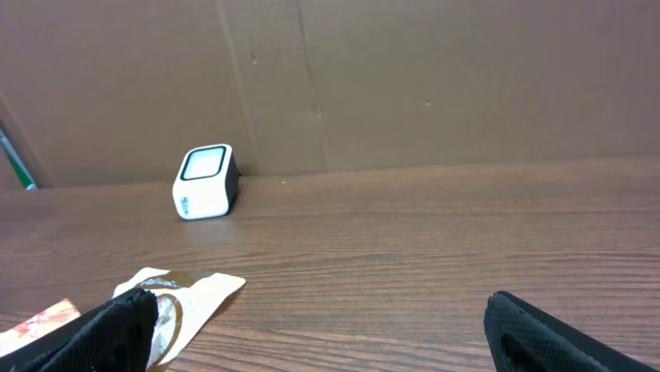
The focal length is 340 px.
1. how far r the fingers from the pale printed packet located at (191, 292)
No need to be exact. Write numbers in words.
three hundred fifty-one millimetres
